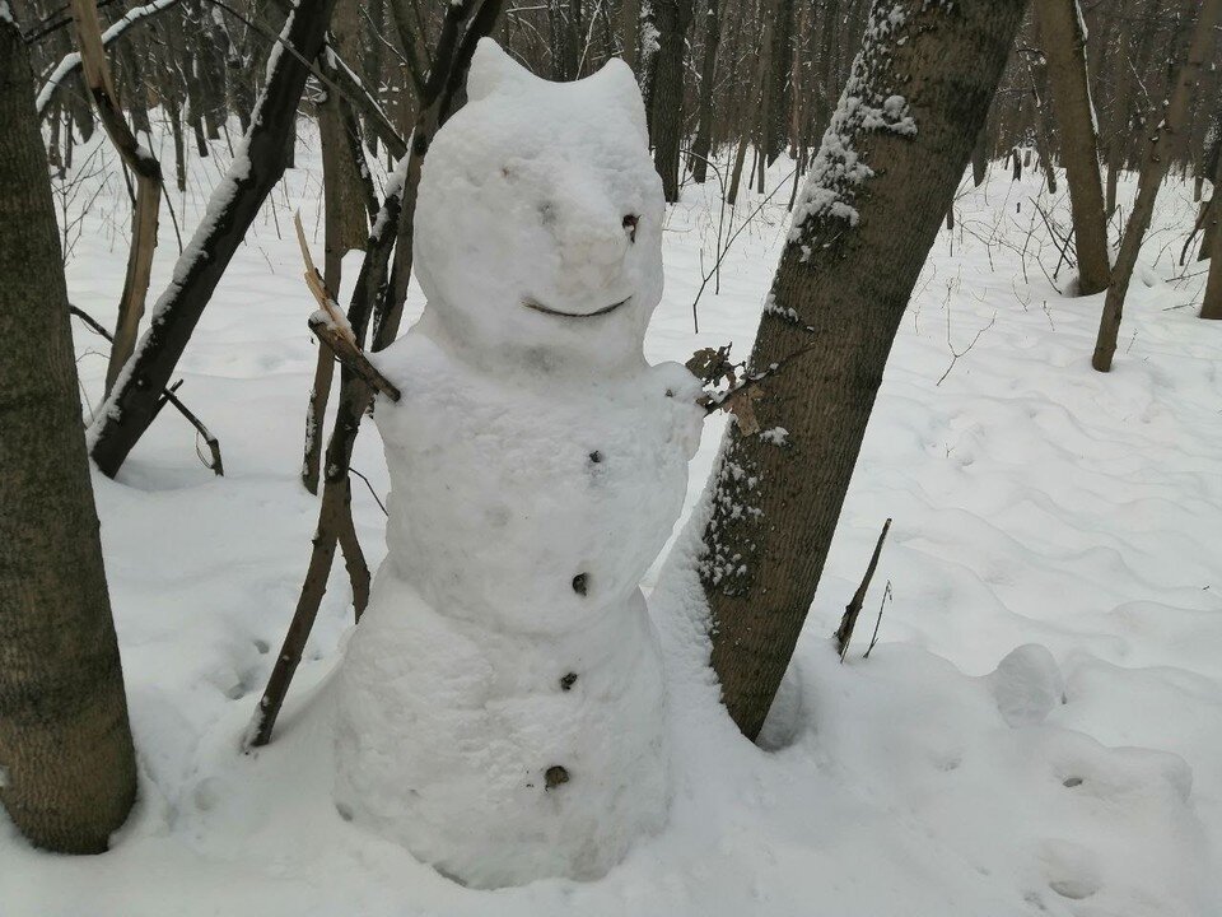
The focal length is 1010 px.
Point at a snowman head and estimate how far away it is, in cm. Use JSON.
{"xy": [541, 219], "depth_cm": 152.5}
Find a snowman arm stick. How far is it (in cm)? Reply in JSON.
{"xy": [350, 354], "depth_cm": 152.0}
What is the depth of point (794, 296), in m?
2.116
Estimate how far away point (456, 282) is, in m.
1.579
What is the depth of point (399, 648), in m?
1.703
